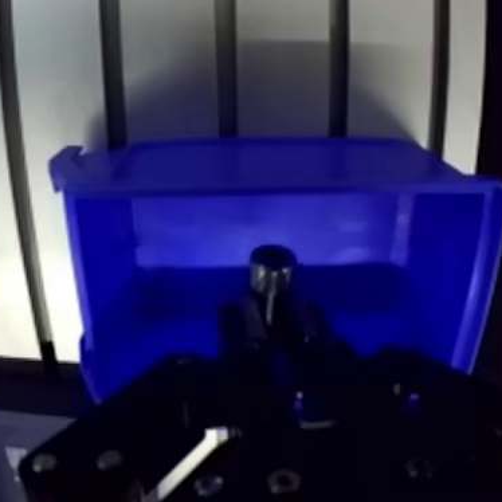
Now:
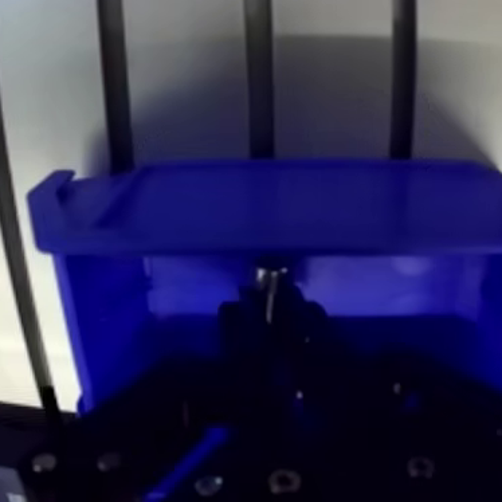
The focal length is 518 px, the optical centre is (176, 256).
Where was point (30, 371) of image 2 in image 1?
[32, 327]
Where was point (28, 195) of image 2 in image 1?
[49, 161]
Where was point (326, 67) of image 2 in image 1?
[278, 67]
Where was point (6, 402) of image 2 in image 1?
[9, 356]
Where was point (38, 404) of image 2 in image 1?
[38, 357]
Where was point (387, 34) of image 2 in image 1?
[325, 38]
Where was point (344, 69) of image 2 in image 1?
[292, 68]
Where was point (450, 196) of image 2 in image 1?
[372, 159]
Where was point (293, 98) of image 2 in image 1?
[252, 91]
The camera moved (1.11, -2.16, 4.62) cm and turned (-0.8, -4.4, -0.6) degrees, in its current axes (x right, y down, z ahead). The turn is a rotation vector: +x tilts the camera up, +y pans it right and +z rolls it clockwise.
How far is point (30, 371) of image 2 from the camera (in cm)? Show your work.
Match in image 1: (32, 327)
Lens distortion: too large to triangulate
Depth by eye ≈ 23.3 cm
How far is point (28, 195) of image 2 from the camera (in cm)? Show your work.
Match in image 1: (49, 161)
Lens distortion: small
With the camera's turn undone = (49, 161) rotated by (0.8, 4.4, 0.6) degrees = (91, 154)
Disparity in x = 91 - 28 = 63 px
Pixels from centre = 91 - 176 = -85 px
Depth = (focal length × move right - pixels from centre × move ahead) / disparity = (518 × 1.11 - (-85) × 4.62) / 63 = (574.98 - (-392.7)) / 63 = 967.68 / 63 = 15.4 cm
